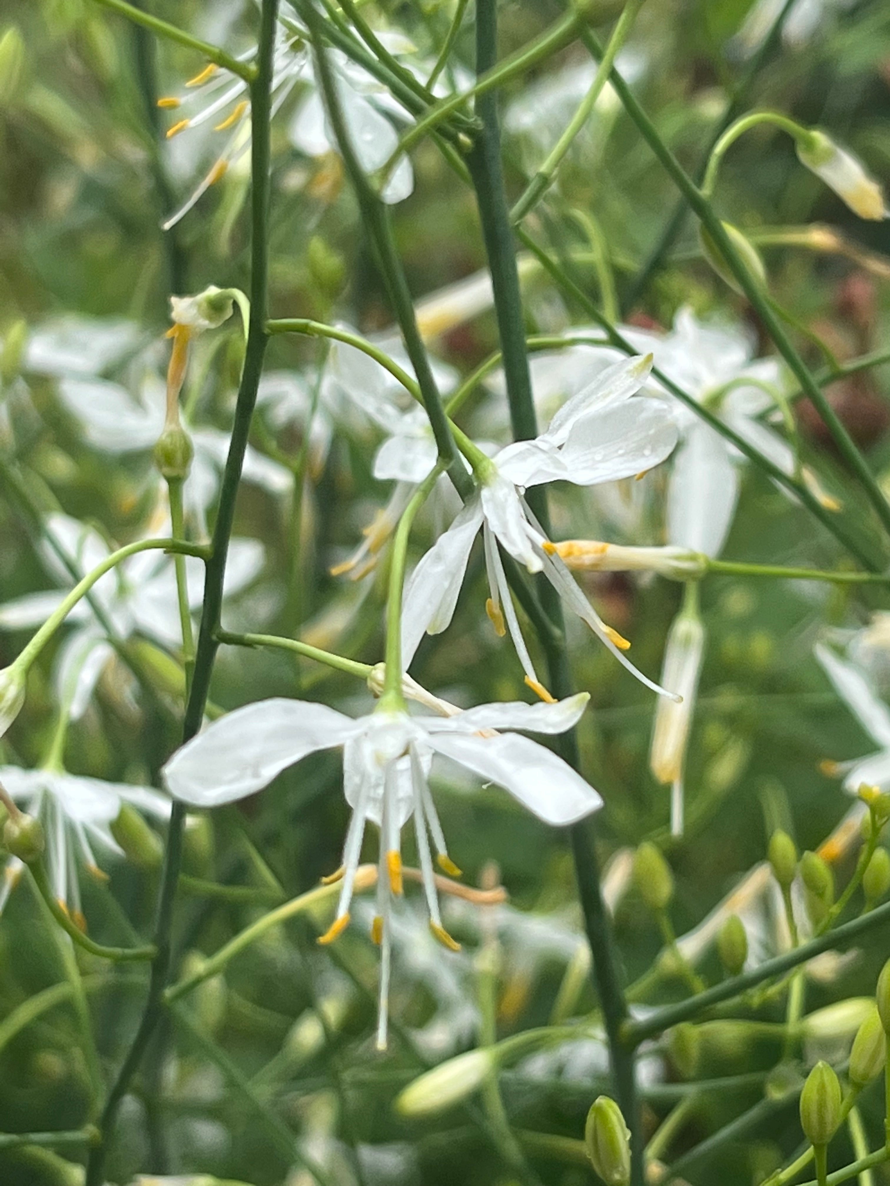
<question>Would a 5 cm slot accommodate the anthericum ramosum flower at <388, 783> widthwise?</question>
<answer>yes</answer>
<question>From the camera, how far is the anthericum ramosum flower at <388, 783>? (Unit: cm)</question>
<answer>12.6 cm</answer>
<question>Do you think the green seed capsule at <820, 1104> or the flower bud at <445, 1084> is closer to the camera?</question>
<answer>the green seed capsule</answer>
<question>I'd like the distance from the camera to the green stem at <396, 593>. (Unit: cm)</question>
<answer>11.8 cm</answer>
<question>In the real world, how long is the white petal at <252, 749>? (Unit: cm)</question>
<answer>1.1 cm</answer>
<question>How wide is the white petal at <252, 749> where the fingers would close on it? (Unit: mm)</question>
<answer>5 mm</answer>
